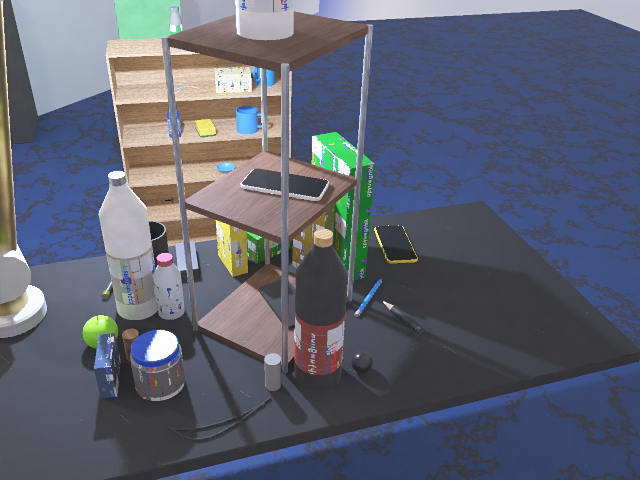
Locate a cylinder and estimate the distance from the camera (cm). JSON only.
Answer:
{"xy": [272, 371], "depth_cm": 109.1}

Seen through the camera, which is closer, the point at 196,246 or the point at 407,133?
the point at 196,246

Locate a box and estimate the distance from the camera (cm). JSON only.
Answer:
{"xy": [107, 365], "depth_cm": 105.7}

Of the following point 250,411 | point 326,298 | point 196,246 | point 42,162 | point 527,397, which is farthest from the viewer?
point 42,162

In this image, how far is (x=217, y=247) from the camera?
1.492m

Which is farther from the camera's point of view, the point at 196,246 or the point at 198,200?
the point at 196,246

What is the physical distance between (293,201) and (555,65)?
439.1 centimetres

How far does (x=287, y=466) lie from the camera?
1729 mm

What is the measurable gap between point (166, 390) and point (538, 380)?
27.14 inches

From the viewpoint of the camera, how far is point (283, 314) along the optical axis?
107.6cm

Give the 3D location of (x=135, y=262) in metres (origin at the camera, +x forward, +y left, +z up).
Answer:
(1.191, 0.355, -0.043)

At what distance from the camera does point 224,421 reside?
1.053 m

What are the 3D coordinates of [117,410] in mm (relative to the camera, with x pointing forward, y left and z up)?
(1070, 350, -295)

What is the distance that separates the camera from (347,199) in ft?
4.158

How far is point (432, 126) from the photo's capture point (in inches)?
148.06

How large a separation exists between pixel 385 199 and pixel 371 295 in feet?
5.569

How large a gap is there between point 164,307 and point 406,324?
0.496 meters

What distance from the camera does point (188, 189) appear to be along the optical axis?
2605mm

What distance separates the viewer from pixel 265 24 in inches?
36.10
